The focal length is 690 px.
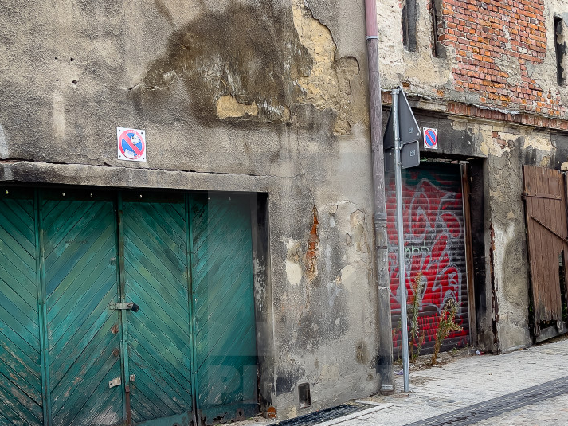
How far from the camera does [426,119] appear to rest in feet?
27.6

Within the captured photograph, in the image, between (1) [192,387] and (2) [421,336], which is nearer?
(1) [192,387]

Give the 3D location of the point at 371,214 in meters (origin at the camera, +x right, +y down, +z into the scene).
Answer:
(0.92, 0.02, 7.16)

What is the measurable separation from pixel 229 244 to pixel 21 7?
260cm

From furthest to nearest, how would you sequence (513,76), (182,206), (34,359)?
(513,76)
(182,206)
(34,359)

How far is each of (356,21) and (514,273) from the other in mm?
4239

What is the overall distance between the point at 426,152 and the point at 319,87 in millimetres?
2309

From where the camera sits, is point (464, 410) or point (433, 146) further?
point (433, 146)

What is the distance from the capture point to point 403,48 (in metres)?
8.21

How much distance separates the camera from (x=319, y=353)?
256 inches

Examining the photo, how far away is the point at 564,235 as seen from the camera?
10013 millimetres

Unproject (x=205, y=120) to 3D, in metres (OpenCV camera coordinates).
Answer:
(-0.66, -0.78, 5.90)

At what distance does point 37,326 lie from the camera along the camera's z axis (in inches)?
203

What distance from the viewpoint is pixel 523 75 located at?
9.68m

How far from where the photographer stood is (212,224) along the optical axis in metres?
6.25

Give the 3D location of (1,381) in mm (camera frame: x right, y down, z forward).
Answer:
(-2015, 1207, 4929)

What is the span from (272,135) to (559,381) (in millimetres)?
3956

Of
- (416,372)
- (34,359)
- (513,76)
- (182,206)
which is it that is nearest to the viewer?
(34,359)

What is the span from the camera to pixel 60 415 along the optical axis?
523cm

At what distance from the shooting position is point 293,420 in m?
6.09

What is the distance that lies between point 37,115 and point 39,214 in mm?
765

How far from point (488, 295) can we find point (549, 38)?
4.03 m

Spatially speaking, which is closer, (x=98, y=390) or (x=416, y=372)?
(x=98, y=390)
